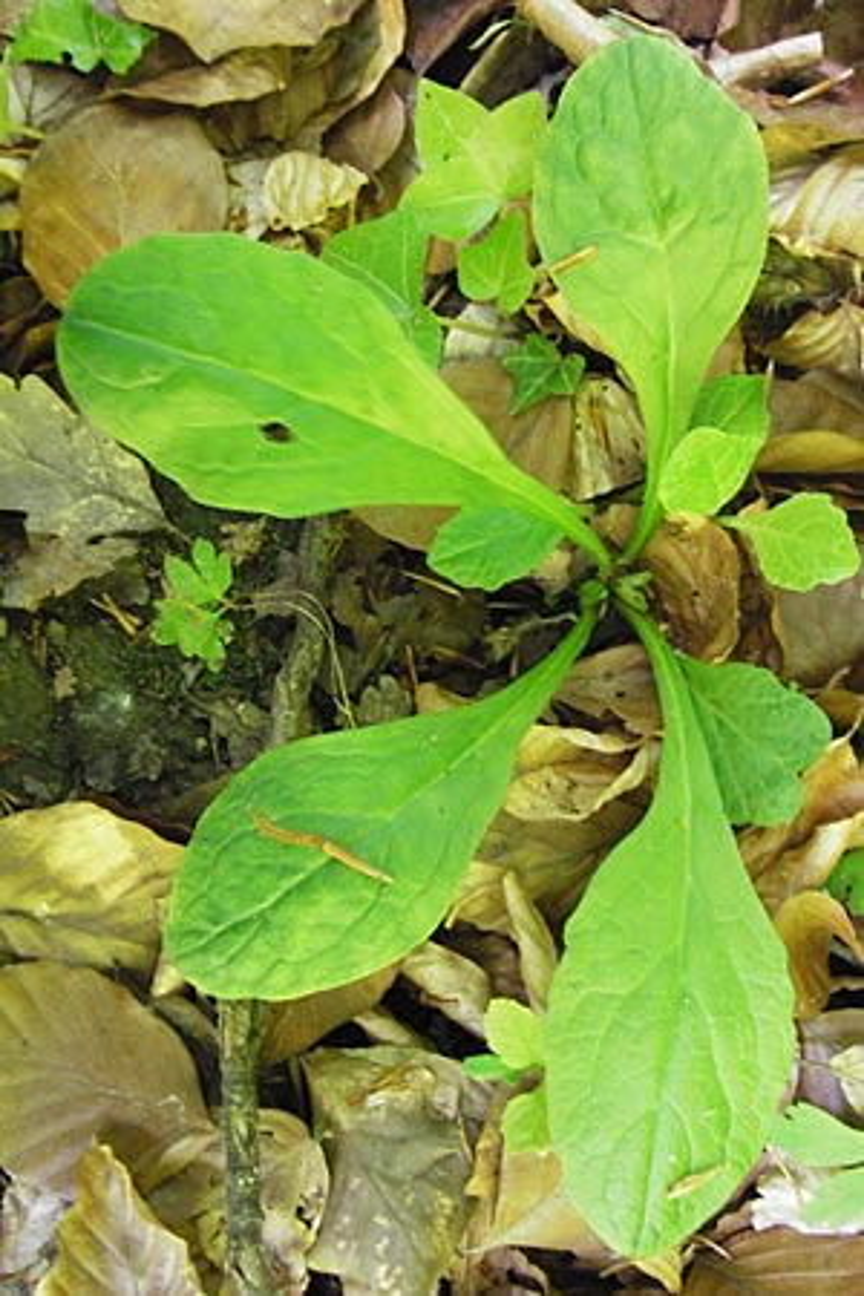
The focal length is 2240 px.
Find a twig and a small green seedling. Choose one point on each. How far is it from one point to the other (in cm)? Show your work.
Twig: at (303, 632), depth ~ 37.8 cm
Small green seedling: at (197, 606), depth ~ 37.9 cm
Difference across the image ~ 1.9 cm
Depth difference = 37.9 - 37.8 = 0.1 cm
Total distance = sqrt(difference across the image**2 + depth difference**2) = sqrt(1.9**2 + 0.1**2) = 1.9 cm
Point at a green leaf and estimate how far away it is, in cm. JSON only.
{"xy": [666, 1006], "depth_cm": 33.6}
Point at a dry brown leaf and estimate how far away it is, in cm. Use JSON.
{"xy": [113, 191], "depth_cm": 37.6}
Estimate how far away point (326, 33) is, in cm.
38.1
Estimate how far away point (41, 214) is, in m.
0.374
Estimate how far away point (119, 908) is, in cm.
37.1
